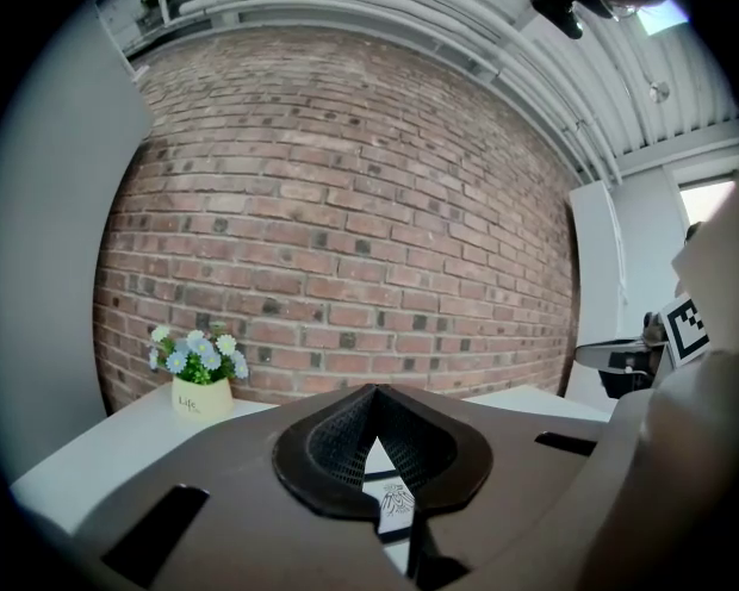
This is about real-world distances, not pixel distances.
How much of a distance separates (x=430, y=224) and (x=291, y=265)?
15.63 inches

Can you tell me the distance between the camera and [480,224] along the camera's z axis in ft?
1.795

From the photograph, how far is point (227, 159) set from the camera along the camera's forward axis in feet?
1.143

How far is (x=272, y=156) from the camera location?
0.381 m

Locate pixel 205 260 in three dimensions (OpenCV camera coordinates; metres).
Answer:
(-0.395, -0.086, 0.345)

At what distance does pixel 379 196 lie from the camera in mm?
455

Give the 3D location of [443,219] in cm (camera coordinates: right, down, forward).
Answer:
(22.7, -23.2, 50.6)

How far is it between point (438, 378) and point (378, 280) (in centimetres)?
34.3

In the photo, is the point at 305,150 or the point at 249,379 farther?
the point at 305,150

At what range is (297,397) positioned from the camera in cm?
39.7

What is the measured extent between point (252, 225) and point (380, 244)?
1.059 feet

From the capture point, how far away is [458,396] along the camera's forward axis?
0.515m

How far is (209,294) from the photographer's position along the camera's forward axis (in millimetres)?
348

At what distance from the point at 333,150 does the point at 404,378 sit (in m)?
0.666

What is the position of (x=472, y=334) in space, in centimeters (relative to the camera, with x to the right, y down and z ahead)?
(33.2, 12.5, 53.1)

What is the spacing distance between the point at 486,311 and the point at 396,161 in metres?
0.562

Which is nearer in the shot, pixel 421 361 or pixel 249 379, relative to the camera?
pixel 249 379

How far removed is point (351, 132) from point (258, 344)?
0.641 metres

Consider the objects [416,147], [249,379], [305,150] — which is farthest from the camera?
[416,147]

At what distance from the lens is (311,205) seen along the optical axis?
41.0 cm

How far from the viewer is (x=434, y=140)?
50.7 centimetres

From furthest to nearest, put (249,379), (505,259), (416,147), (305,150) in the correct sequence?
1. (505,259)
2. (416,147)
3. (305,150)
4. (249,379)

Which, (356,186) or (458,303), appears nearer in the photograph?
(356,186)
